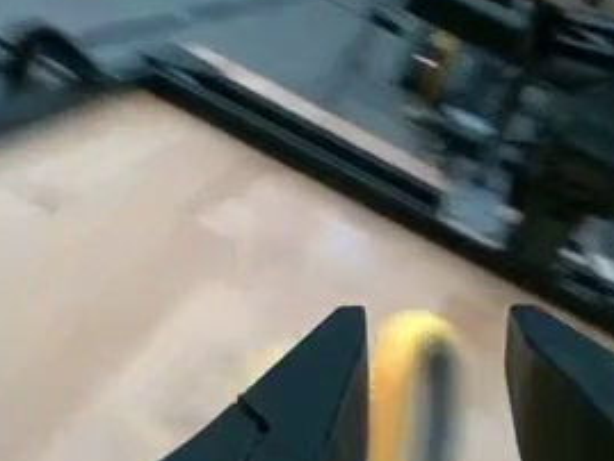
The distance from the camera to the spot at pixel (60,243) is four hundred eleven millimetres.
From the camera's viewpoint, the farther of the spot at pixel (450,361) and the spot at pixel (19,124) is the spot at pixel (19,124).
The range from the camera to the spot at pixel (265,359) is three hundred ninety-seven millimetres.
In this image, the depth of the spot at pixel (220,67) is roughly seven hundred fifty-one millimetres.
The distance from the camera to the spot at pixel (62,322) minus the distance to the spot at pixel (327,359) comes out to two hundred seventy-four millimetres.
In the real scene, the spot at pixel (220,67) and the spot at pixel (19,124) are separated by three hundred one millimetres, point to point.
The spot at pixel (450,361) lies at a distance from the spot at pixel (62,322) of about two hundred forty-six millimetres.
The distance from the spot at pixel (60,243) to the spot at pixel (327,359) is three hundred fifty-one millimetres.
